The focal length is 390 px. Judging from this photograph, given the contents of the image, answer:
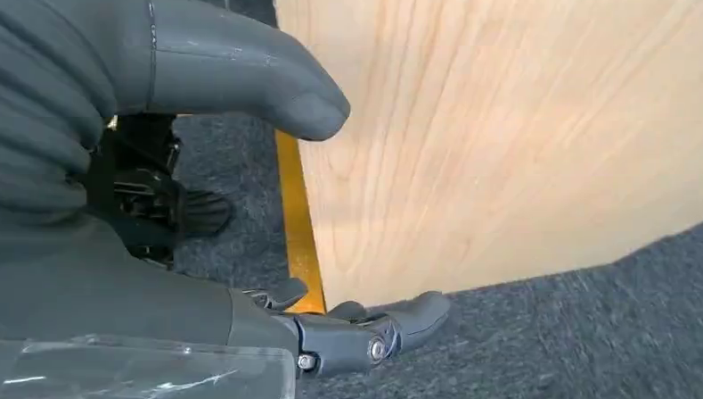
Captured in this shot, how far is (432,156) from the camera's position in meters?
0.273

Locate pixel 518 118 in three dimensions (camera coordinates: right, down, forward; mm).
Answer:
(107, -52, 248)

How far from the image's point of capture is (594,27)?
19.0 centimetres

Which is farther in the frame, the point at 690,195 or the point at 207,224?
the point at 207,224

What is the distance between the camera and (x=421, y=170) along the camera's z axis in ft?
0.943

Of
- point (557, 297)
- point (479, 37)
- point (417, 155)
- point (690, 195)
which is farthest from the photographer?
point (557, 297)

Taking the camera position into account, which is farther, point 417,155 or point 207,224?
point 207,224

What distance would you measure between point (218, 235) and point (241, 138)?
22.9 centimetres

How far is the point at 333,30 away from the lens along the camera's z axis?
16.6 cm

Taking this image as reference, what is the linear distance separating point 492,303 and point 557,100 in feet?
1.772

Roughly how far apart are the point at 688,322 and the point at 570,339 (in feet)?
0.748

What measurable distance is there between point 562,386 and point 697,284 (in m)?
0.353

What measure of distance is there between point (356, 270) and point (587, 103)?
1.045ft

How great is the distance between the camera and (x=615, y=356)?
662 millimetres

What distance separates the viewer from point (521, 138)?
0.888 feet

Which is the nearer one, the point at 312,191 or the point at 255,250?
the point at 312,191

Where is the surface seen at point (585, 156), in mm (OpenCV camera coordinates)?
(191, -35, 313)

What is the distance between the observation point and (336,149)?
24.5 centimetres

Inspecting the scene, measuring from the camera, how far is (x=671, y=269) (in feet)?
2.426

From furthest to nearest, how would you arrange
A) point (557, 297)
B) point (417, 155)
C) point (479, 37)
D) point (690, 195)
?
point (557, 297) > point (690, 195) > point (417, 155) > point (479, 37)

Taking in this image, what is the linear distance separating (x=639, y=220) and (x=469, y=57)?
0.455 metres

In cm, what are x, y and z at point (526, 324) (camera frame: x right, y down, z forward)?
(31.2, 22.3, 68.4)

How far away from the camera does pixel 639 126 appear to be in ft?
0.936
